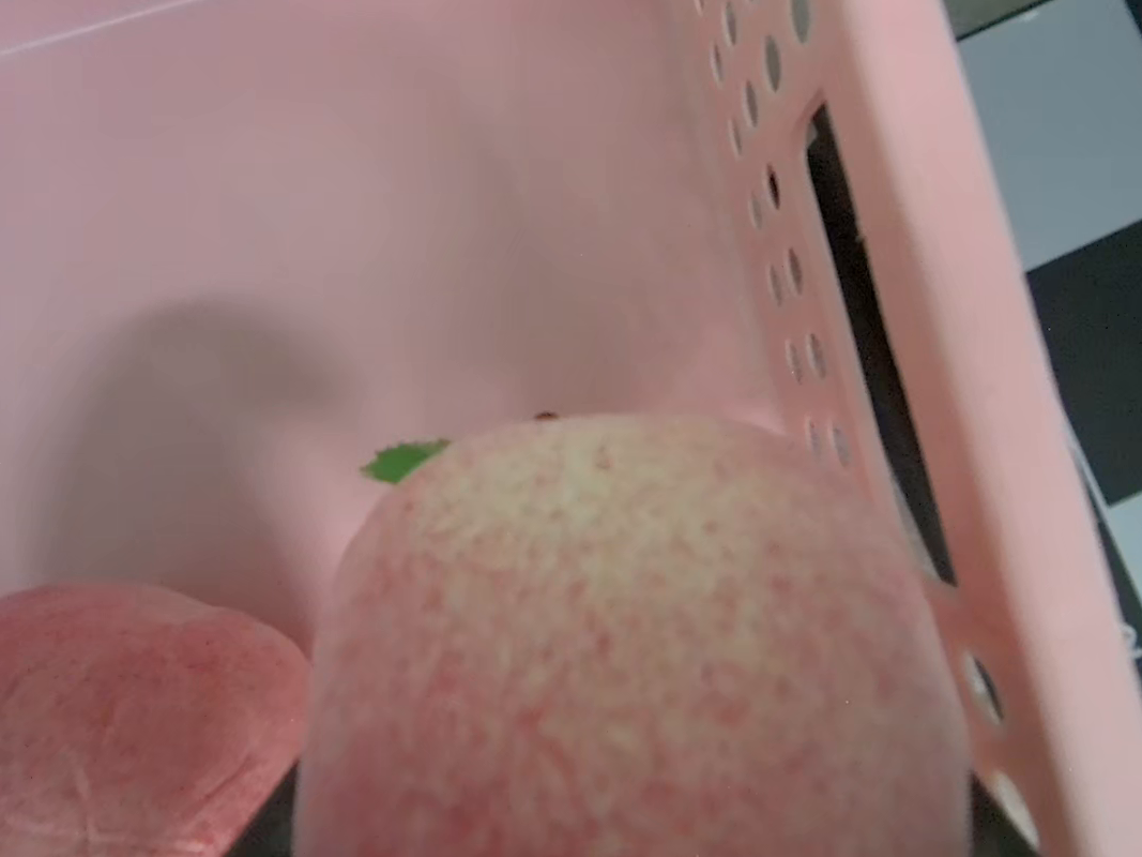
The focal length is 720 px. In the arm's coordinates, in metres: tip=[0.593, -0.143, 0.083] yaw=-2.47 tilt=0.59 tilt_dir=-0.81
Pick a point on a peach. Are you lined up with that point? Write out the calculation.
Peach: pixel (635, 752)
Where the gripper would land: (617, 741)
Gap right in the image ≈ 0.004 m
Gap up in the image ≈ 0.015 m
Image right, in the arm's axes = (cos(yaw), sin(yaw)) = (cos(-2.47), sin(-2.47)) = (-0.783, -0.622)
Image up, in the arm's axes = (-sin(yaw), cos(yaw)) = (0.622, -0.783)
Move = gap right · image right + gap up · image up = 0.004 · (-0.783, -0.622) + 0.015 · (0.622, -0.783) = (0.006, -0.014) m
New position = tip + move = (0.593, -0.143) + (0.006, -0.014) = (0.599, -0.157) m
Distance to move = √(0.006² + (-0.014)²) = 0.015 m
Lined up (within 0.02 m)? 0.015 < 0.02, so yes
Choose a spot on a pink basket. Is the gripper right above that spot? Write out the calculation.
Pink basket: pixel (221, 77)
Where the gripper would land: (617, 741)
Gap right in the image ≈ -0.098 m
Gap up in the image ≈ 0.116 m
Image right, in the arm's axes = (cos(yaw), sin(yaw)) = (cos(-2.47), sin(-2.47)) = (-0.783, -0.622)
Image up, in the arm's axes = (-sin(yaw), cos(yaw)) = (0.622, -0.783)
Move = gap right · image right + gap up · image up = -0.098 · (-0.783, -0.622) + 0.116 · (0.622, -0.783) = (0.149, -0.030) m
New position = tip + move = (0.593, -0.143) + (0.149, -0.030) = (0.742, -0.173) m
Distance to move = √(0.149² + (-0.030)²) = 0.152 m
Lined up (within 0.02 m)? 0.152 ≥ 0.02, so no
